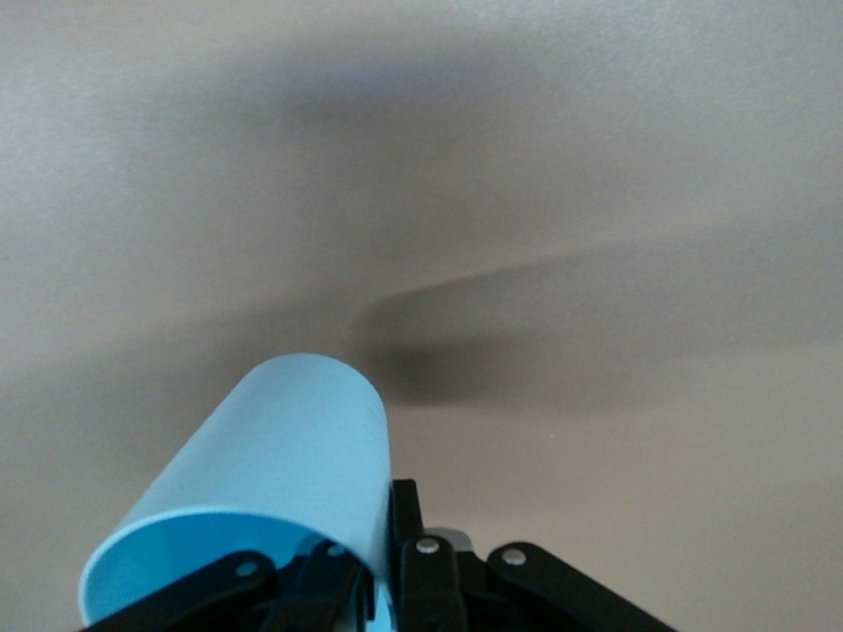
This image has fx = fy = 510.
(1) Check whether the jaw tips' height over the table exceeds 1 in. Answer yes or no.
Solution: yes
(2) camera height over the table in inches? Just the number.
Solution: 8
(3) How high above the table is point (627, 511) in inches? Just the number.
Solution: 0
